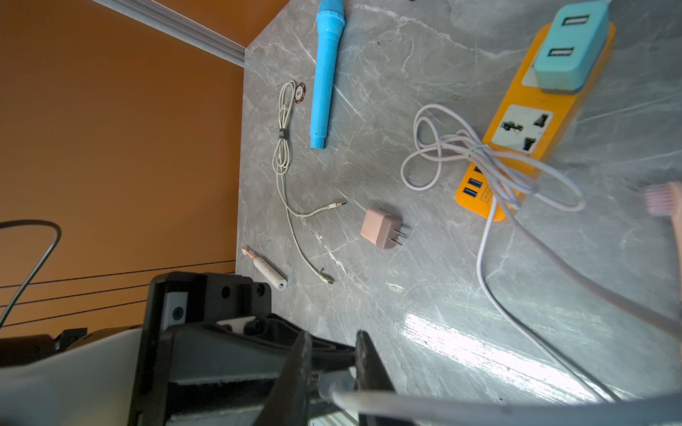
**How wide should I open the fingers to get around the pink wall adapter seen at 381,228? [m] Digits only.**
0.051

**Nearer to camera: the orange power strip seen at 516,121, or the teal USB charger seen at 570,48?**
teal USB charger

